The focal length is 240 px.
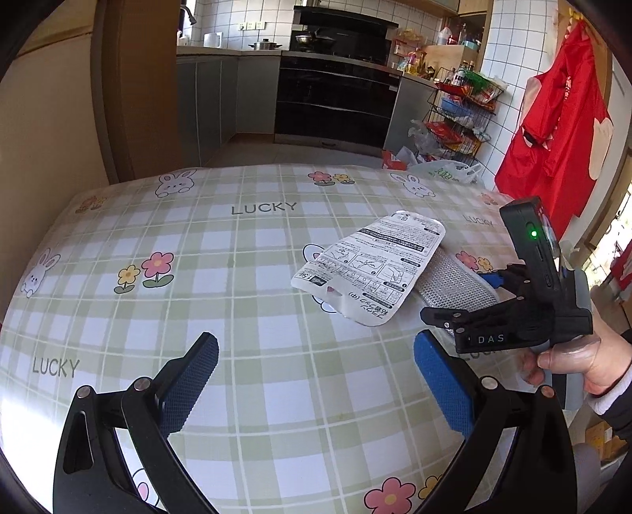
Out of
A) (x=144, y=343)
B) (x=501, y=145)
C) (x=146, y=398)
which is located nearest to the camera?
(x=146, y=398)

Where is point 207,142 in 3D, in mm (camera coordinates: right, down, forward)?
(-632, -715, 1220)

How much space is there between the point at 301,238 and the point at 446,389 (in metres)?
0.242

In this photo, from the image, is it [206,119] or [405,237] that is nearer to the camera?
[405,237]

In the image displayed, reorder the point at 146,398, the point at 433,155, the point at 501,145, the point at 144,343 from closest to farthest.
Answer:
the point at 146,398 < the point at 144,343 < the point at 501,145 < the point at 433,155

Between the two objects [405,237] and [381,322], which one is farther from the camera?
[405,237]

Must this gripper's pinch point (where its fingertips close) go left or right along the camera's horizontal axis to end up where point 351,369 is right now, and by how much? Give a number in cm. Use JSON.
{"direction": "right", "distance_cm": 3.1}

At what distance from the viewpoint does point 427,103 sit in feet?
4.736

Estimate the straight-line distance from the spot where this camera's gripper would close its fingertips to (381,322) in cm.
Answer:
7.2

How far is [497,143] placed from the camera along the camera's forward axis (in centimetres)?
101.2

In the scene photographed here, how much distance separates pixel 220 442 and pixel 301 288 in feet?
0.512

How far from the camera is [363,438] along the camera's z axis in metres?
0.146

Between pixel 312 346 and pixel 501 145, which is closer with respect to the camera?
pixel 312 346

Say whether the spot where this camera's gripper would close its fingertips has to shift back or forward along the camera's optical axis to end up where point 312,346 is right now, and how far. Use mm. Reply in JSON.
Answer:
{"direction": "forward", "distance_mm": 68}

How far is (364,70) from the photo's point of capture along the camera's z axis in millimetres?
1355

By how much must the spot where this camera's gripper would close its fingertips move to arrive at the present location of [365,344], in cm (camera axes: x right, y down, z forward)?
(4.6, 3.8, 7.5)

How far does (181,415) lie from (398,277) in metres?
0.195

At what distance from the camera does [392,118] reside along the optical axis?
1.602 meters

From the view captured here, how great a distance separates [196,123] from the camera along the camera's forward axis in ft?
3.265

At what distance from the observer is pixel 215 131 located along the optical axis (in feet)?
4.221

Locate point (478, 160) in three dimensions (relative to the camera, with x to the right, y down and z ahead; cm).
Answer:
(105.6, -65.6, 120.0)

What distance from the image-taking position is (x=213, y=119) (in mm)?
1197

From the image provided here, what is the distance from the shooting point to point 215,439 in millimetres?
131

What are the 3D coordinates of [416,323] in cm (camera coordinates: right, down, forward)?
(10.3, 6.2, 22.6)

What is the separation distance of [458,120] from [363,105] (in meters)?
0.790

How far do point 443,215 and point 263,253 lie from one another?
323 mm

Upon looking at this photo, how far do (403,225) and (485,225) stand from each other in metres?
0.283
